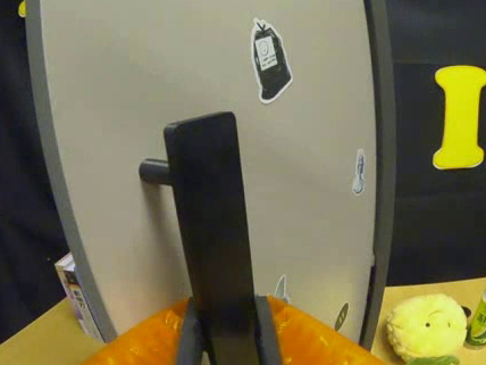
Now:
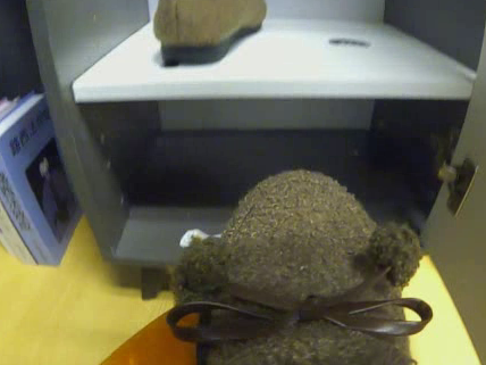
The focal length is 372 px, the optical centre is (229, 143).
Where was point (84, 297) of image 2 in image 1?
out of view
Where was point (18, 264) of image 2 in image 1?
[91, 340]
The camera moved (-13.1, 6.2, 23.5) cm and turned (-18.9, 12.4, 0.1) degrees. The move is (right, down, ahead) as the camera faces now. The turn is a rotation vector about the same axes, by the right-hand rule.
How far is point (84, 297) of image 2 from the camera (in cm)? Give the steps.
Same point in image 1: out of view, so can't triangulate
Estimated depth ≈ 41.4 cm
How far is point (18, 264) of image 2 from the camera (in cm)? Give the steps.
Same point in image 1: (91, 340)
Lens distortion: too large to triangulate
Estimated depth ≈ 45.6 cm
